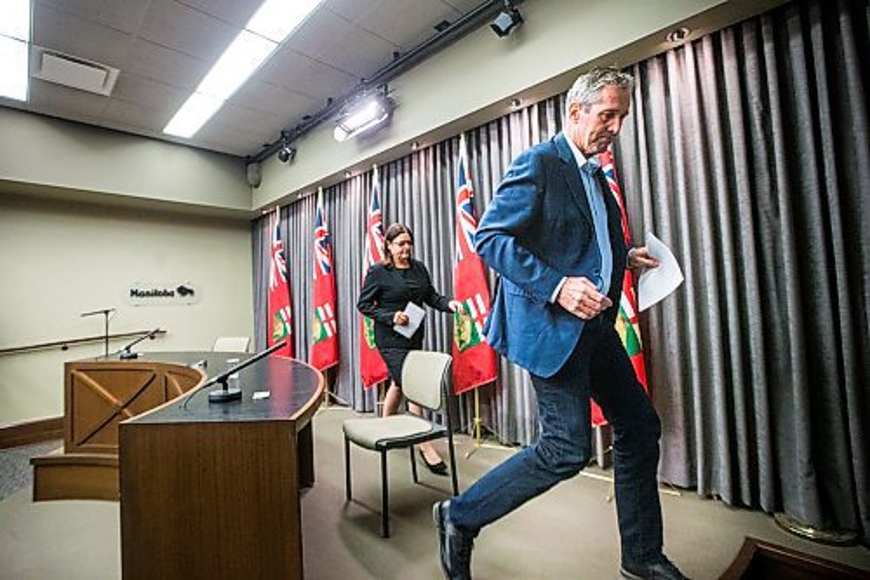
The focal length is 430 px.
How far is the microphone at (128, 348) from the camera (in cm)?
284.4
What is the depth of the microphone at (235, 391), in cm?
135.4
